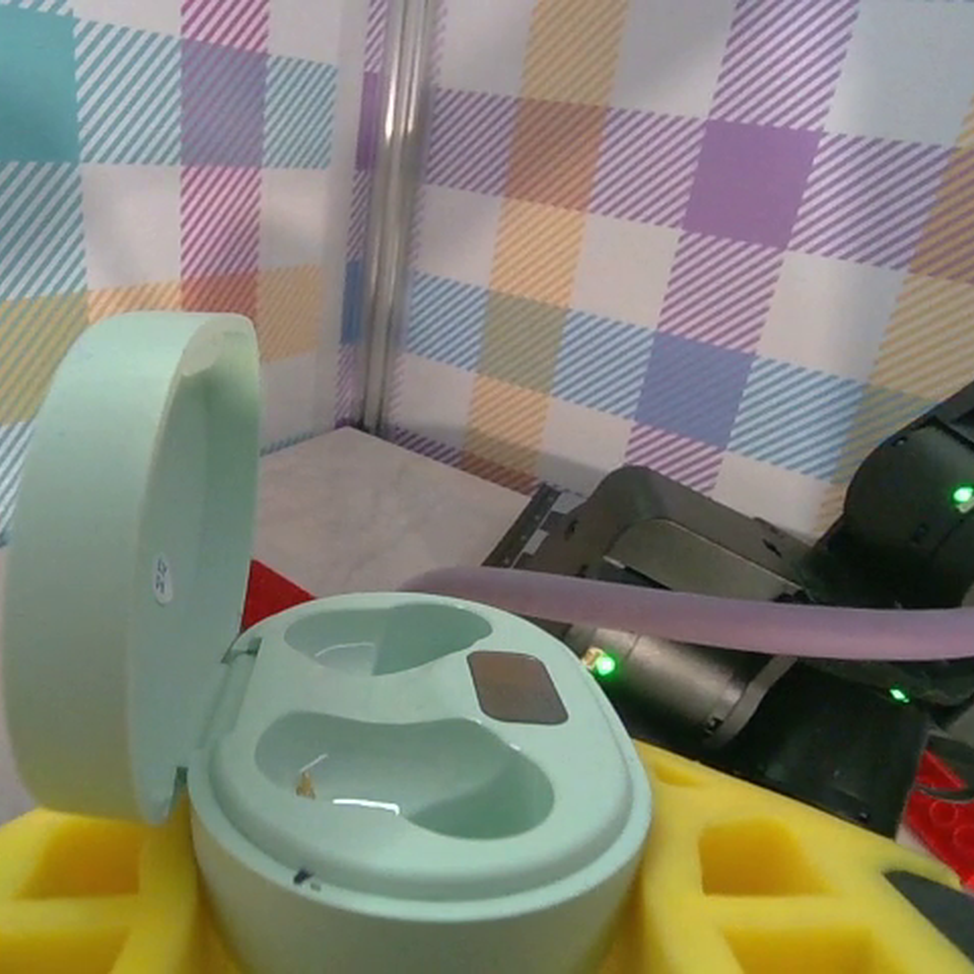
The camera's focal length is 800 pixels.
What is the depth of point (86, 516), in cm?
5.3
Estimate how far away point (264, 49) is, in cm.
64.3
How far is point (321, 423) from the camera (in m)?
0.867
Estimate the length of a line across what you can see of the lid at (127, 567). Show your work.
Real size ≈ 3.9 cm
Endpoints: (105, 815), (151, 314)
Size in the image = √((151 - 105)² + (815 - 314)²) = 503 px
